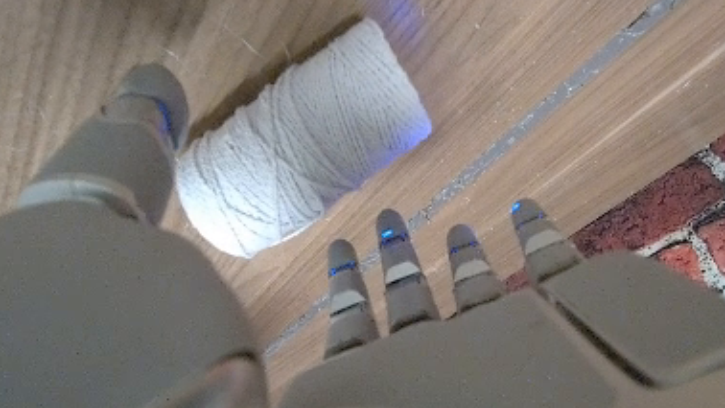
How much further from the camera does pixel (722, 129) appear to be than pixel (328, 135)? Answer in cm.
24.3 centimeters
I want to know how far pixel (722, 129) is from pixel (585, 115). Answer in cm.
21.7 centimeters
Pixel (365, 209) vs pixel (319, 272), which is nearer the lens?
pixel (365, 209)
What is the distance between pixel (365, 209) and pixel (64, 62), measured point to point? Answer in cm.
18.2 centimeters
